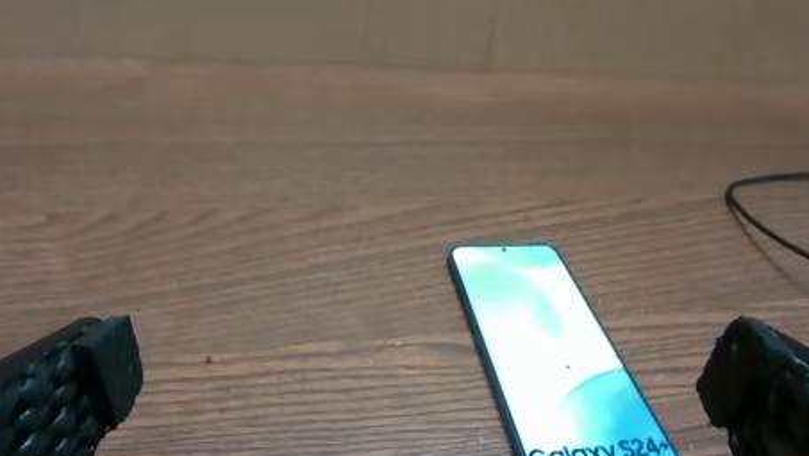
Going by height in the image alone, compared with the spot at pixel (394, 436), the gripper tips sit higher.
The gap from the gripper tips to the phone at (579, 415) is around 224 mm.
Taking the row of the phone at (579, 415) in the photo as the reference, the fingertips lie above it.
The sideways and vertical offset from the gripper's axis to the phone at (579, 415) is 87 mm right and 167 mm down.
